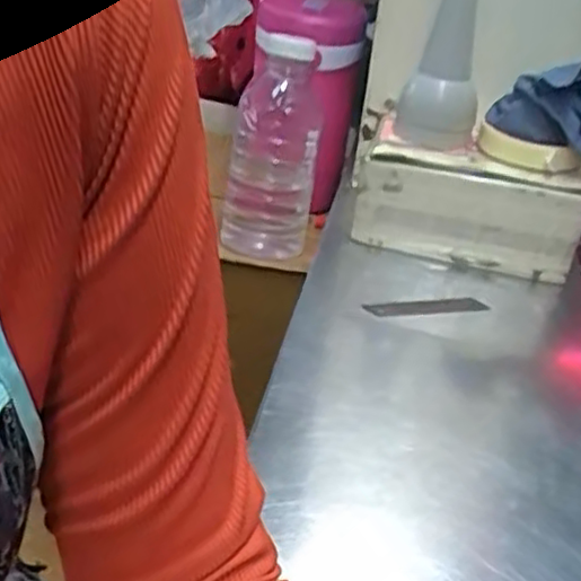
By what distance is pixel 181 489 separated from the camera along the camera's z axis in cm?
27.4

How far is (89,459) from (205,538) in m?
0.055

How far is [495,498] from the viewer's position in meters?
0.443

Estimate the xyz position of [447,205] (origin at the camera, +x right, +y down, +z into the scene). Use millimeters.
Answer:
(131, -71, 649)

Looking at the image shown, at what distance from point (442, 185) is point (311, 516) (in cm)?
31.8

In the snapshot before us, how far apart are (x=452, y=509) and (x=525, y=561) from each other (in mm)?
48

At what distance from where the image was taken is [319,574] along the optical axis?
41.1cm

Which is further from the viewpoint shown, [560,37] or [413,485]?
[560,37]

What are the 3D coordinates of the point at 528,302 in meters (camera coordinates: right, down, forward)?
(0.206, 0.011, 0.667)

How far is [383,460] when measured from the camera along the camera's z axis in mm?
459

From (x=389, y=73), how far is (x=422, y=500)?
15.96 inches

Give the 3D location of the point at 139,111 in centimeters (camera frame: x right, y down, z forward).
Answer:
(-4.3, -5.2, 22.6)

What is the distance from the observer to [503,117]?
65.1 centimetres

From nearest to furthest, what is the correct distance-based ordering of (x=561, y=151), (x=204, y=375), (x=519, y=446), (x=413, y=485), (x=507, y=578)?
(x=204, y=375), (x=507, y=578), (x=413, y=485), (x=519, y=446), (x=561, y=151)

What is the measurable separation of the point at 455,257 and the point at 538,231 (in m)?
0.072

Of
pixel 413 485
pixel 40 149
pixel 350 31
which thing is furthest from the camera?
pixel 350 31

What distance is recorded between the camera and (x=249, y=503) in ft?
0.992

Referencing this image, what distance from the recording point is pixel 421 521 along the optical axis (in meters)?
0.419

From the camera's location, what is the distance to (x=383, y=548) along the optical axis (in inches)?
16.03

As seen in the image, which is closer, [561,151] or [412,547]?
[412,547]

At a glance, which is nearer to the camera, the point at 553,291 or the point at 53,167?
the point at 53,167

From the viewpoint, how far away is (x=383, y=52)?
0.686m

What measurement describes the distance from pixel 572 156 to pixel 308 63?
0.283 meters
